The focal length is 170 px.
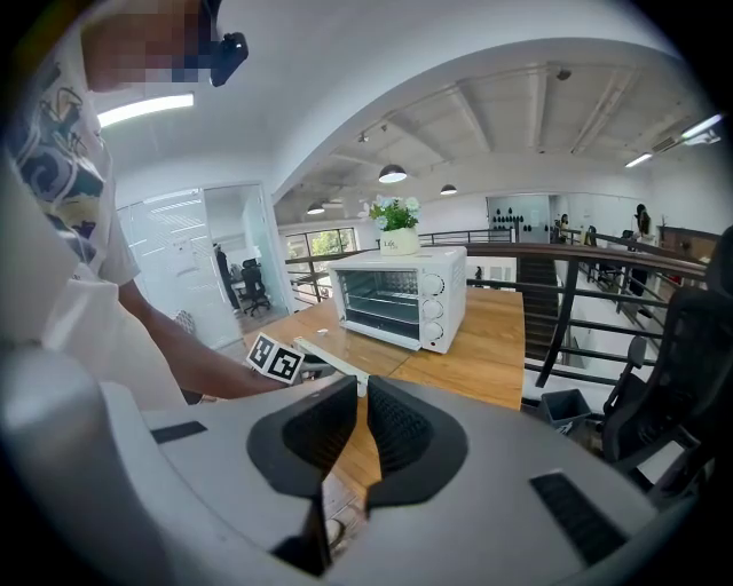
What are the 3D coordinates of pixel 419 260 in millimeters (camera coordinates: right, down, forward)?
(126, -72, 402)

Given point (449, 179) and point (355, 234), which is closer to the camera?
point (449, 179)

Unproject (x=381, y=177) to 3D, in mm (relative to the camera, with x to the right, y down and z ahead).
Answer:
(282, -2153, 2961)

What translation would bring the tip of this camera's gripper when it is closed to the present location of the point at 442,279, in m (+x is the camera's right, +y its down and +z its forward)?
(0.174, -0.076, 0.257)

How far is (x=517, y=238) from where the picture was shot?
4.239 m

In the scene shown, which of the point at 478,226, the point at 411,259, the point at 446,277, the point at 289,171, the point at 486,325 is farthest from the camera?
the point at 478,226

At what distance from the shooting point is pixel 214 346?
87.42 inches

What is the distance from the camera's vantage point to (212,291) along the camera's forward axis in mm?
2166

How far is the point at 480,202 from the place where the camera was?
4.452 meters

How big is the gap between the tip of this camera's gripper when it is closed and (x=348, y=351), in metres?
0.459

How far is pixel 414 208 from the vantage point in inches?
16.41

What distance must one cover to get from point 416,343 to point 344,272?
1.166ft

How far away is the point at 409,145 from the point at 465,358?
4917 millimetres

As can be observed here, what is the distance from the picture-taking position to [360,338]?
60.0 cm

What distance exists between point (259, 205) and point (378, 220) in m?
3.036

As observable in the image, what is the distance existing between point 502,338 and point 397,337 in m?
0.333

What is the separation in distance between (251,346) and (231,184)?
2.898m

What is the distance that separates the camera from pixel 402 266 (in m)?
0.419

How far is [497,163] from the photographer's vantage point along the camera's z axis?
3.414 meters

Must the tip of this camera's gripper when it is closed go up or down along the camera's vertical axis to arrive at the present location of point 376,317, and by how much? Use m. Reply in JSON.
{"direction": "down", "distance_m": 0.038}

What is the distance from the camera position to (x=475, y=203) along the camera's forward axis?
454.5 centimetres

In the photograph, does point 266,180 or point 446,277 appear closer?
point 446,277

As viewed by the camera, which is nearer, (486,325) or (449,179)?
(486,325)

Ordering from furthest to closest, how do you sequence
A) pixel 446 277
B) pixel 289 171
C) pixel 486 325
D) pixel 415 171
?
pixel 415 171, pixel 289 171, pixel 486 325, pixel 446 277

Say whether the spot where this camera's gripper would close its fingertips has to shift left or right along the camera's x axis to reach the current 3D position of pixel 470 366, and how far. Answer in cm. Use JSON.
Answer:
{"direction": "right", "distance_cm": 27.3}

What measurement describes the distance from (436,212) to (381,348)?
19.577 feet

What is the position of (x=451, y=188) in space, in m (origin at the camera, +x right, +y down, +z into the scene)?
(2.530, -3.051, 4.421)
